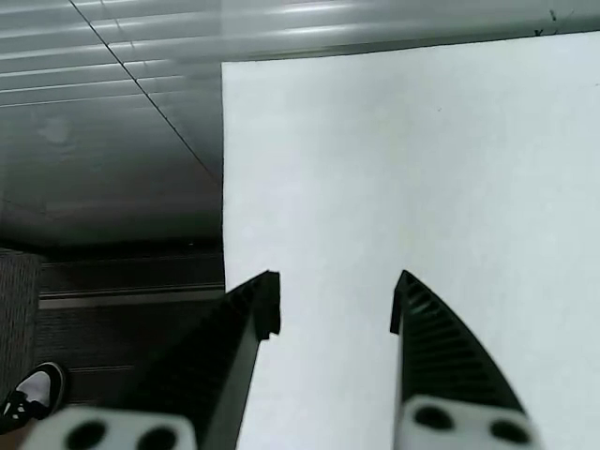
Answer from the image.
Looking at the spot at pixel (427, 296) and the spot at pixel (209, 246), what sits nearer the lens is the spot at pixel (427, 296).
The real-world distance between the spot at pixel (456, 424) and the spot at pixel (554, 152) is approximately 237 mm.
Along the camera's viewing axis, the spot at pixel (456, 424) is 72 mm out.
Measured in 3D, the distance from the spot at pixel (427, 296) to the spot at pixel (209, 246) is 944 mm.
